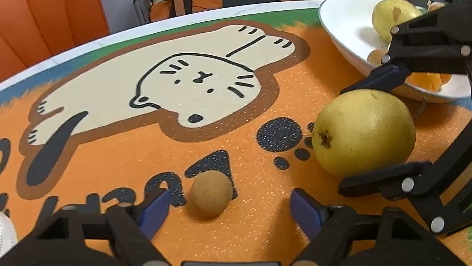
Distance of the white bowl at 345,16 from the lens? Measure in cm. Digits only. 27.2
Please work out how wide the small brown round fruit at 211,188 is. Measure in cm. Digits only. 2.7
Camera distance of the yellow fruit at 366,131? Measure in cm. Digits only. 12.9
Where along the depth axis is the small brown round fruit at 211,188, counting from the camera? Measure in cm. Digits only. 15.3
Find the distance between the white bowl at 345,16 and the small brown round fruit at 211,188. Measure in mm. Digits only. 263
